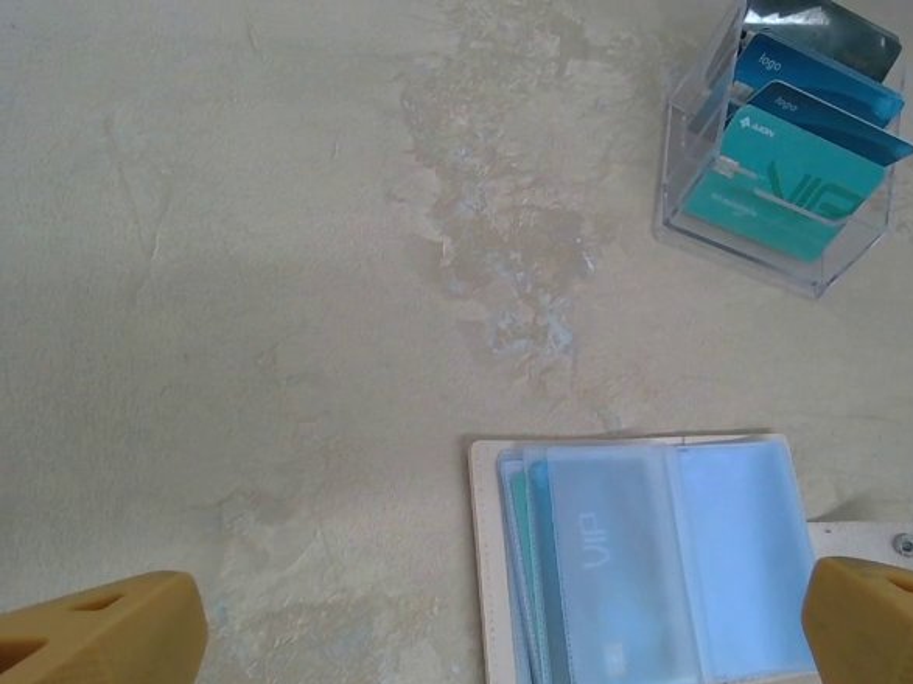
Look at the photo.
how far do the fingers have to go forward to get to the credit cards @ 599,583 4.1 inches
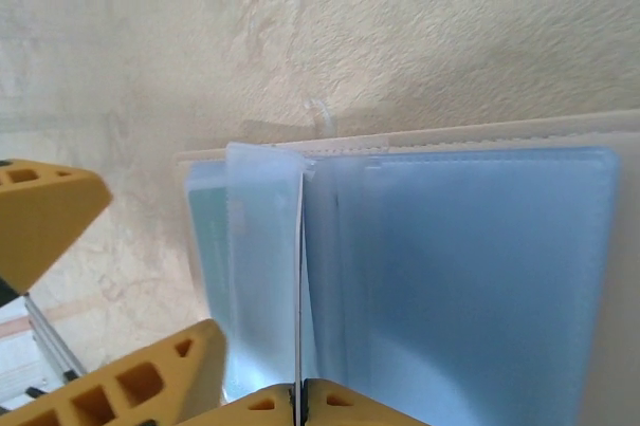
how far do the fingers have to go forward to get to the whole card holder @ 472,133 0.8 inches
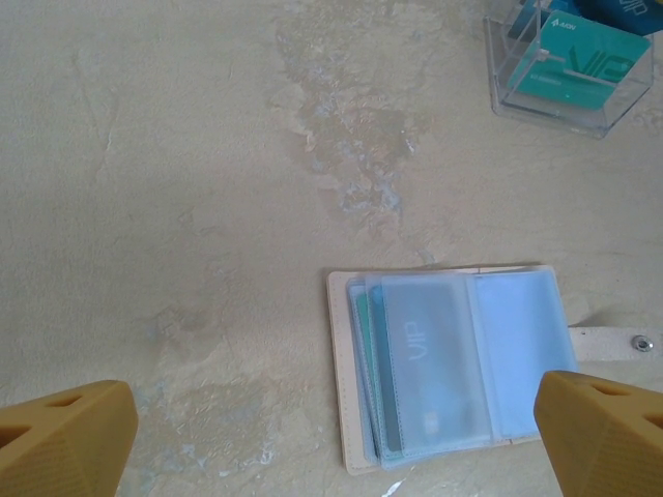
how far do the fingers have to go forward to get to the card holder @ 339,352 4.0 inches
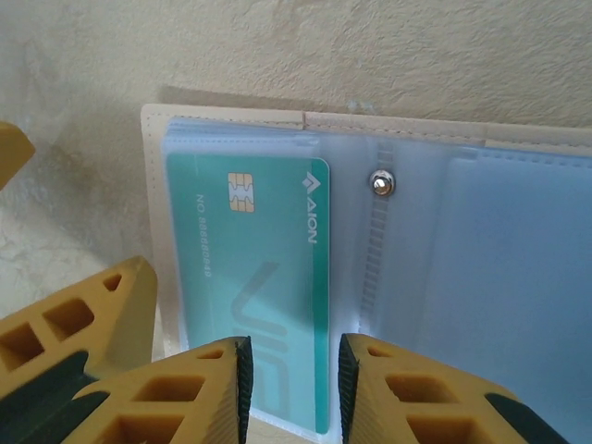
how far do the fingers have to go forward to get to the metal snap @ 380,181 0.7 inches
